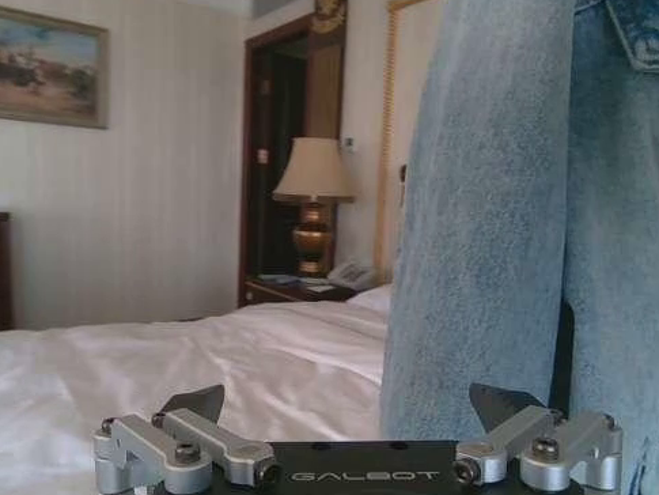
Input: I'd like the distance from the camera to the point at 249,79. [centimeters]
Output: 380.2
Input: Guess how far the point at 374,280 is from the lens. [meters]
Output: 2.606
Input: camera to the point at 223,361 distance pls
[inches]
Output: 54.2
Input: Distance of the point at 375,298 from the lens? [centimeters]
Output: 212.5
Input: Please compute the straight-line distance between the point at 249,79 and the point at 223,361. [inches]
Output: 112.1
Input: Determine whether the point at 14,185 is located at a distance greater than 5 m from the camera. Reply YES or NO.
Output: NO
